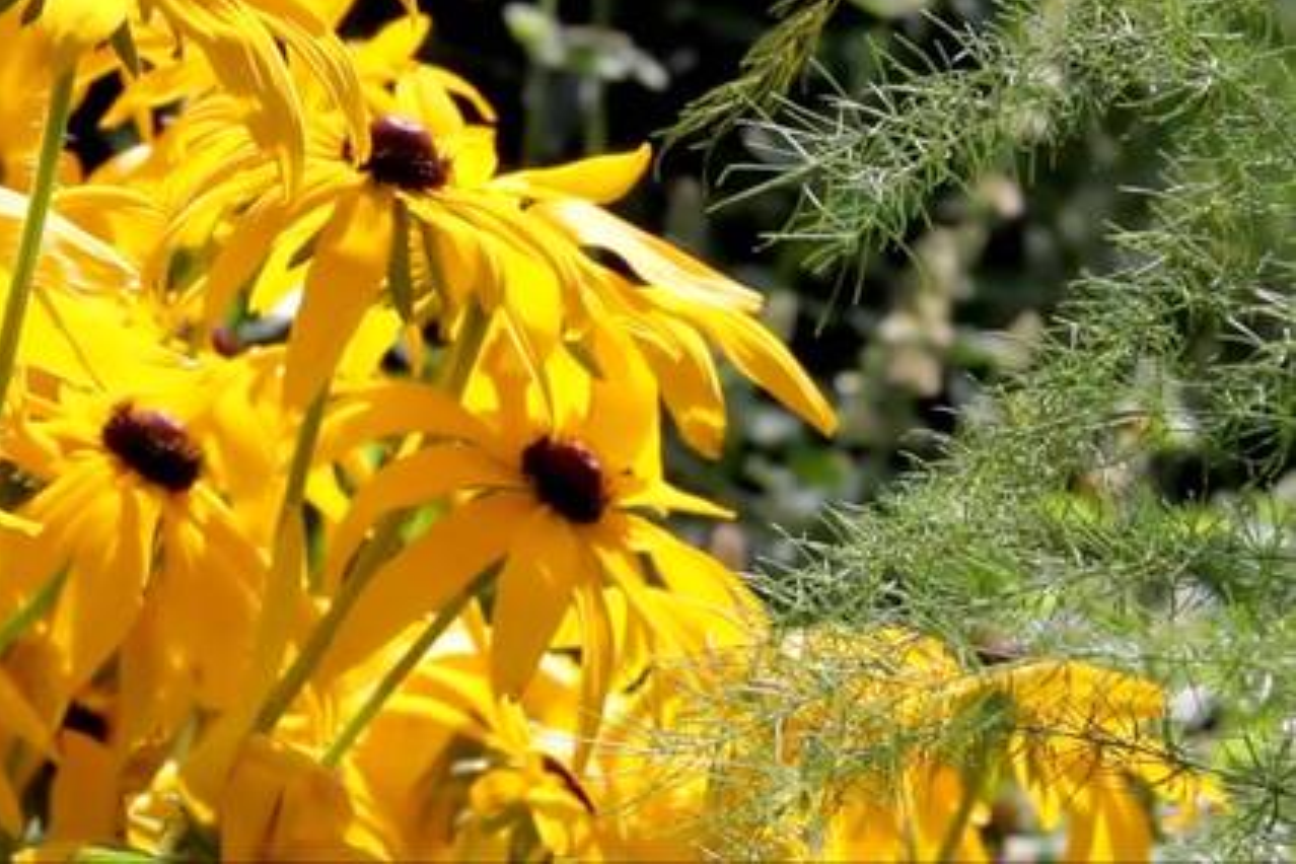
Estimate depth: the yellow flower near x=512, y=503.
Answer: 894 millimetres.
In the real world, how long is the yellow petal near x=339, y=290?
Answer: 35 millimetres.
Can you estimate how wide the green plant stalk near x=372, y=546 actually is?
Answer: 4 millimetres.
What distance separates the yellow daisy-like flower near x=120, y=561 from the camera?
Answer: 896 millimetres.
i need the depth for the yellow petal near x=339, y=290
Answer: 855 millimetres.
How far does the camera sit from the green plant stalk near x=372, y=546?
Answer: 885 millimetres.
